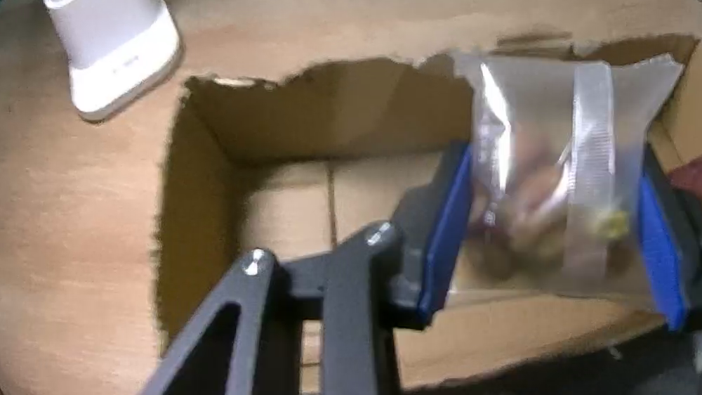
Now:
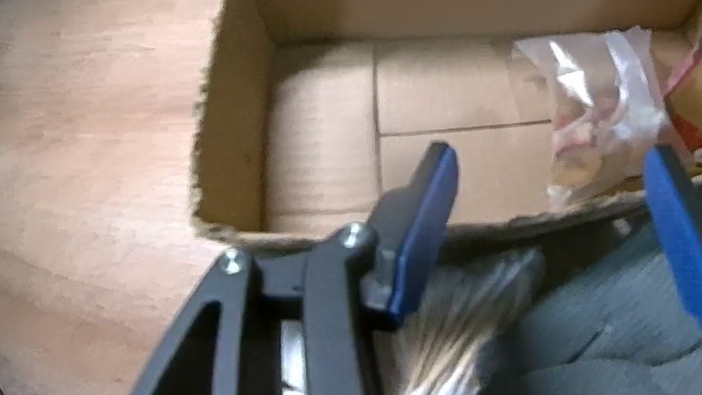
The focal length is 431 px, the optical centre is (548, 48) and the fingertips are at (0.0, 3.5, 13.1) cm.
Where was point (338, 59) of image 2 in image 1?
[293, 179]
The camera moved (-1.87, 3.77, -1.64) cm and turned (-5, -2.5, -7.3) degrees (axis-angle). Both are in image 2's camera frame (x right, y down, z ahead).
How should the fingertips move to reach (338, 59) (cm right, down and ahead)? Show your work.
In image 1: (293, 179)
Lens distortion: too large to triangulate
Estimated depth ≈ 19.7 cm
Right of the camera ≈ -10.6 cm
Down from the camera ≈ 0.6 cm
From the fingertips = (right, down, depth) - fingertips = (-10.6, 0.6, 19.7) - (0.0, 3.5, 13.1) = (-10.6, -2.9, 6.6) cm
Would the fingertips close on that exact spot? no
